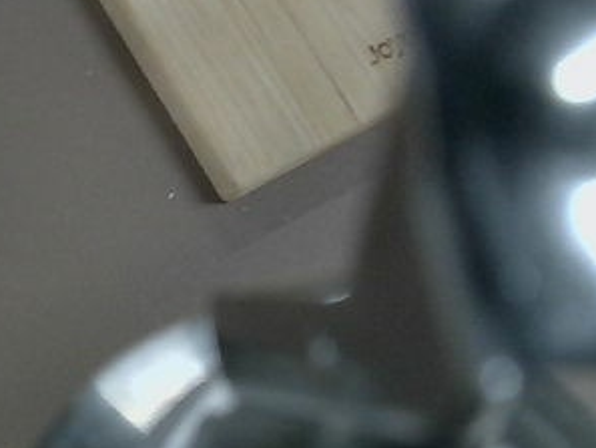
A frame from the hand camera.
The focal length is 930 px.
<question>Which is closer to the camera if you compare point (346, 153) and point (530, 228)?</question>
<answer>Point (530, 228).</answer>
